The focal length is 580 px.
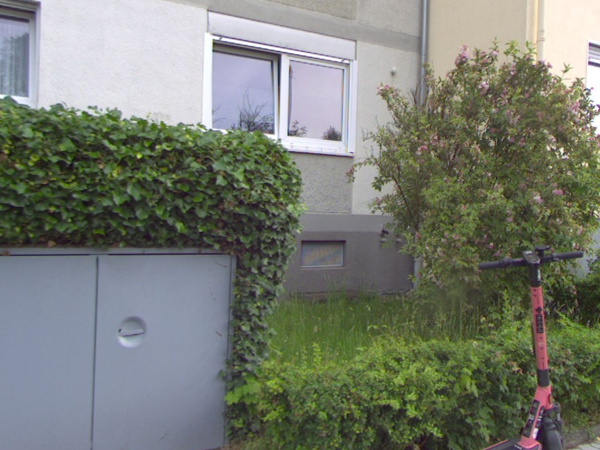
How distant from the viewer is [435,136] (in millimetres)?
6611

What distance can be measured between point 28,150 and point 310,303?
17.5 feet

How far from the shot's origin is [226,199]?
3.10m

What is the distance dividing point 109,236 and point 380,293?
6.56 meters

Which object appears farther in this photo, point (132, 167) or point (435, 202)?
point (435, 202)

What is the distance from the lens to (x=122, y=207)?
9.32 feet

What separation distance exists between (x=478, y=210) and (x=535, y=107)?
109 cm

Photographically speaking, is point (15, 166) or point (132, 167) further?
point (132, 167)

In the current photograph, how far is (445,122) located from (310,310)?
105 inches

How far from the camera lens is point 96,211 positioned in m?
2.76

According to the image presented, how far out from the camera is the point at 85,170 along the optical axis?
274cm

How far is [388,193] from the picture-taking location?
303 inches

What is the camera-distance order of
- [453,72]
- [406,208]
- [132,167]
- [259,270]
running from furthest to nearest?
[406,208]
[453,72]
[259,270]
[132,167]

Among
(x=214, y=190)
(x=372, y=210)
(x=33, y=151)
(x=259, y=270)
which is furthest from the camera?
(x=372, y=210)

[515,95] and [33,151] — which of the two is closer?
[33,151]

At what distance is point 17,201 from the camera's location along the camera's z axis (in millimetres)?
2589

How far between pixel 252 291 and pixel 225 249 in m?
0.28

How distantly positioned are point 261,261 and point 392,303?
179 inches

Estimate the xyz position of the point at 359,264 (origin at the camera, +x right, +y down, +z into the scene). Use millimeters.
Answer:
(914, 579, 8855)

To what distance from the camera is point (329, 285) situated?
7.79 metres

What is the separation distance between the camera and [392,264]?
30.1 ft

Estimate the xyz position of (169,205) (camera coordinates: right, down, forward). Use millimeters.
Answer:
(-672, -94, 2965)

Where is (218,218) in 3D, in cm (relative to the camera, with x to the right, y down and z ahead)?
(-44, -3, 312)
